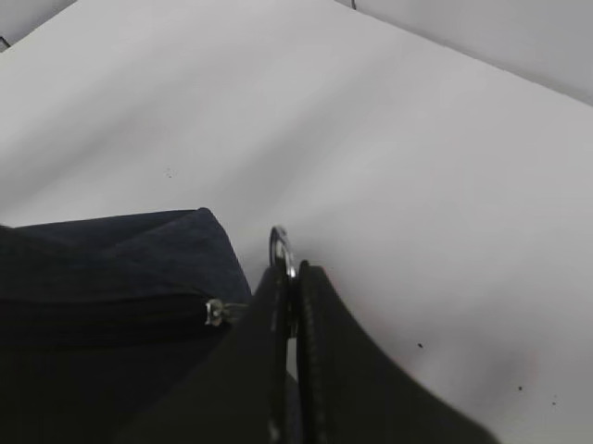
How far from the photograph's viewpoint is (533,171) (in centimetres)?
29.3

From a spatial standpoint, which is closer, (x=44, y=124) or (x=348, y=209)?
(x=348, y=209)

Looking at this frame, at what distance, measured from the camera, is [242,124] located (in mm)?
401

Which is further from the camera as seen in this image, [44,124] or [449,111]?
[44,124]

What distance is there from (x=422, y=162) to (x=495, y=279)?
0.319 feet

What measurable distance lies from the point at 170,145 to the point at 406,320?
263 millimetres

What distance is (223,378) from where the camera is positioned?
7.1cm

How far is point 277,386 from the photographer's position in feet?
0.227

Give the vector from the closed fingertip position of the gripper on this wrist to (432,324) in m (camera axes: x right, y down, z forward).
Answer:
(0.078, 0.043, 0.142)

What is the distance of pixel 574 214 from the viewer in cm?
27.1

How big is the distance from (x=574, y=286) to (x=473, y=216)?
2.62 inches

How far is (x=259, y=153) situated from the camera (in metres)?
0.377

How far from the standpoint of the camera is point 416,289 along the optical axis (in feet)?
0.904

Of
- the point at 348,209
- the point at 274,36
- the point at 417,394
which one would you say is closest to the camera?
the point at 417,394

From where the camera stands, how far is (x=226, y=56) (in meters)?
0.462

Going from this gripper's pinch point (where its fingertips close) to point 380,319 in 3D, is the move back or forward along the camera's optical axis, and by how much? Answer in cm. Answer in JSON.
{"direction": "forward", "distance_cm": 15.2}

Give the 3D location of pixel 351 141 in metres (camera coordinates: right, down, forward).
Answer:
(0.041, -0.049, 0.352)

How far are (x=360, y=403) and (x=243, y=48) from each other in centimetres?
44.3

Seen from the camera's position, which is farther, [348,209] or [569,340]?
[348,209]

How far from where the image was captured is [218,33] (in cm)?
48.8

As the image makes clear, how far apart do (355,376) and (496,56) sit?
353mm

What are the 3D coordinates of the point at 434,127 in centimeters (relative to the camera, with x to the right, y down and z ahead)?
(10.0, -5.7, 33.6)

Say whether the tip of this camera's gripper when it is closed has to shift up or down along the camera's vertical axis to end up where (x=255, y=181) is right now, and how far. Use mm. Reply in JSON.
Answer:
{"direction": "up", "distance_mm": 44}

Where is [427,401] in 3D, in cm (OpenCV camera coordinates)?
(1.8, 2.8, 6.5)

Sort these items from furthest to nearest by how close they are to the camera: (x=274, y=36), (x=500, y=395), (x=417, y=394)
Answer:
(x=274, y=36) → (x=500, y=395) → (x=417, y=394)

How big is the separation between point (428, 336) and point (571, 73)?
215mm

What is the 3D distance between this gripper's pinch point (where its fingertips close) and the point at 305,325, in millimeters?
26
